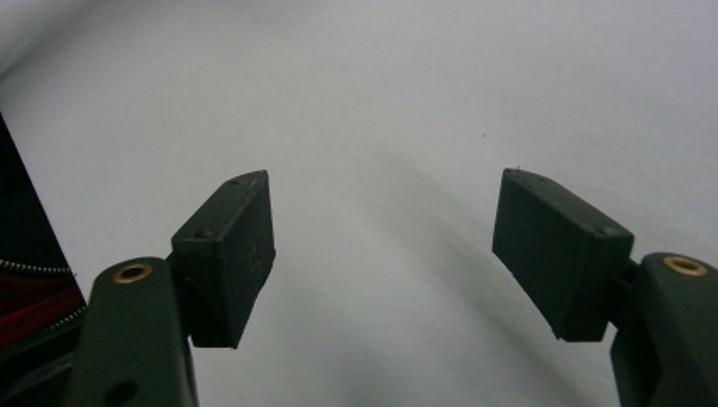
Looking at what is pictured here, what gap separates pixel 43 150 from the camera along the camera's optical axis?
260mm

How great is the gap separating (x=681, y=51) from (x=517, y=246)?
0.121 m

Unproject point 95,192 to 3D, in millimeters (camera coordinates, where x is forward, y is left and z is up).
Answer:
(224, 161, 7)

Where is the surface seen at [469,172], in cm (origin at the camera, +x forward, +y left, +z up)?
(15.1, -4.6, 1.3)

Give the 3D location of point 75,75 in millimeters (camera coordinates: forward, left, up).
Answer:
(287, 223, 100)

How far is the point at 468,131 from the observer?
0.159 meters

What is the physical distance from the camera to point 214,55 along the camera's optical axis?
9.41 inches

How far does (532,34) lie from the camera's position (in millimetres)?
167

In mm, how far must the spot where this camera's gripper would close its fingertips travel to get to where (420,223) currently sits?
41

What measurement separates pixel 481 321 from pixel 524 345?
15 mm

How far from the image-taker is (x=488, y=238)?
0.453ft

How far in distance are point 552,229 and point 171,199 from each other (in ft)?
0.618

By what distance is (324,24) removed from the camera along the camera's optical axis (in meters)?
0.215

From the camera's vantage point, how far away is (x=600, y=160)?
13.6 cm

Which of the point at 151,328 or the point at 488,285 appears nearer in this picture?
the point at 151,328

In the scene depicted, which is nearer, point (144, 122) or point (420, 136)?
point (420, 136)

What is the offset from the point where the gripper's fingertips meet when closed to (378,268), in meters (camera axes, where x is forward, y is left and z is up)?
(0.035, 0.001, -0.020)

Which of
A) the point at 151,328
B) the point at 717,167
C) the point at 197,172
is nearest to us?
the point at 151,328

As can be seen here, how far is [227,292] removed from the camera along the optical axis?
7.4cm

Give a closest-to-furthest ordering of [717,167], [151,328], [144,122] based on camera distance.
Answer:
[151,328]
[717,167]
[144,122]

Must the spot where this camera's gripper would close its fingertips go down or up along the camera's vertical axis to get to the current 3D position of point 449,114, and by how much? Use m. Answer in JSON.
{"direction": "up", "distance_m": 0.046}

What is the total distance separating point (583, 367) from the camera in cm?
11.3

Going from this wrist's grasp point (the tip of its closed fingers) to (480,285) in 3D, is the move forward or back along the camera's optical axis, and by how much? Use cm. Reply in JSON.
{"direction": "forward", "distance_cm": 2.0}

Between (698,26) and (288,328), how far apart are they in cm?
20.2

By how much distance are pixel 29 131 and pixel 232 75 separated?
0.181 m

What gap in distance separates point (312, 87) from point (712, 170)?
170 mm

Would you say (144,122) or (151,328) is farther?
(144,122)
